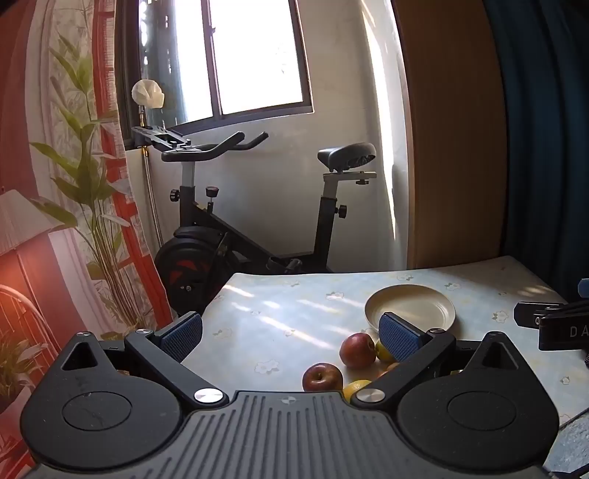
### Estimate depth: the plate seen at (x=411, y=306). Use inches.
Around 21.4 inches.

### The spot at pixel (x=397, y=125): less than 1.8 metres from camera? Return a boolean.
True

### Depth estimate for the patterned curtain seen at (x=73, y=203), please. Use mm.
Maybe 587 millimetres.

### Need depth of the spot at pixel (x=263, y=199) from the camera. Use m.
About 1.396 metres from the camera.

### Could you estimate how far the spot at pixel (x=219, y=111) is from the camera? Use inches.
Estimated at 55.0 inches.

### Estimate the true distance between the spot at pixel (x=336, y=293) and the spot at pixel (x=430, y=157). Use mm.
418 millimetres or so.

